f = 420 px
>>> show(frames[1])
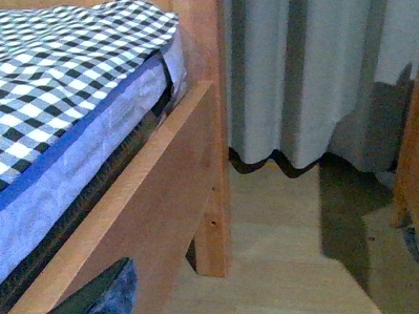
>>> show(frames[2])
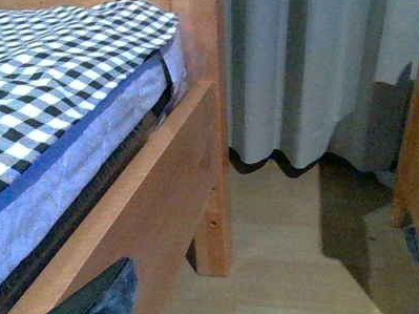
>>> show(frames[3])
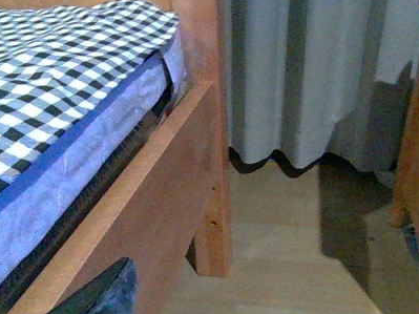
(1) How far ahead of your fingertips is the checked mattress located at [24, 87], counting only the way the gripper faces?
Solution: 206 millimetres
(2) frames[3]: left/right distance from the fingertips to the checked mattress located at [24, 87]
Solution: 174 millimetres left
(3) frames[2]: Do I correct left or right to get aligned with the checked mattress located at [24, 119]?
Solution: left
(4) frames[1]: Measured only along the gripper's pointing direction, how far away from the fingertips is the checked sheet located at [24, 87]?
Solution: 203 millimetres
